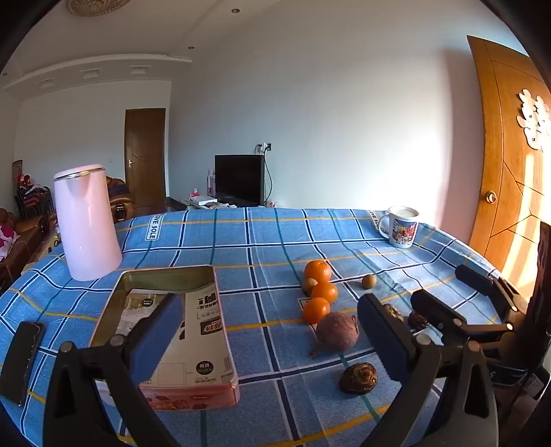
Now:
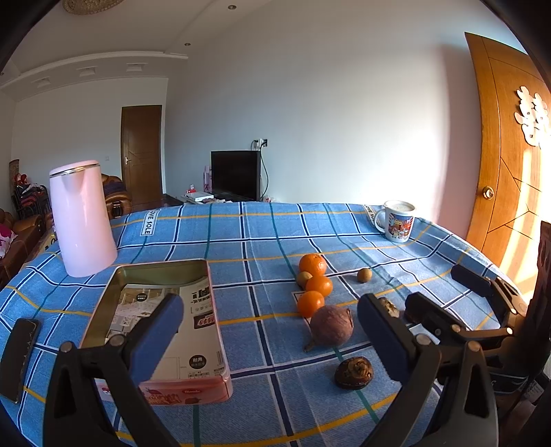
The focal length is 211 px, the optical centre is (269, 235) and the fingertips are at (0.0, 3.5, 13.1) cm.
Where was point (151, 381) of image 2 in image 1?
[157, 386]
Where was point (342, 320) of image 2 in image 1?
[347, 327]
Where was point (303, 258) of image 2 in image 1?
[308, 264]
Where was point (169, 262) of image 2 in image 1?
[175, 268]
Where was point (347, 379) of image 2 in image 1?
[353, 385]
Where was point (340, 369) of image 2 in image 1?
[345, 375]
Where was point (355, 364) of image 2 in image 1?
[360, 370]
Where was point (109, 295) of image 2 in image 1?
[114, 300]
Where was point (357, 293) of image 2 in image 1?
[360, 297]
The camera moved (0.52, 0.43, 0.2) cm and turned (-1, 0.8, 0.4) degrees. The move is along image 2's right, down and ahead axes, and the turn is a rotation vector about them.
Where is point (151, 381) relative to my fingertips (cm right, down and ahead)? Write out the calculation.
In image 1: (157, 386)
Lens distortion: too large to triangulate
Estimated depth ≈ 11.4 cm
Right of the camera ≈ -9.2 cm
Down from the camera ≈ 11.3 cm
Offset = (right, down, depth) - fingertips = (-9.2, 11.3, 11.4) - (0.0, 3.5, 13.1) = (-9.2, 7.8, -1.7) cm
Would closing now pinch that exact spot? no
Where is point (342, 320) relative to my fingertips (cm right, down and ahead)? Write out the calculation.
In image 1: (347, 327)
Lens distortion: too large to triangulate
Estimated depth ≈ 19.5 cm
Right of the camera ≈ 7.5 cm
Down from the camera ≈ 8.8 cm
Offset = (right, down, depth) - fingertips = (7.5, 8.8, 19.5) - (0.0, 3.5, 13.1) = (7.5, 5.3, 6.4) cm
Would closing now pinch that exact spot? no
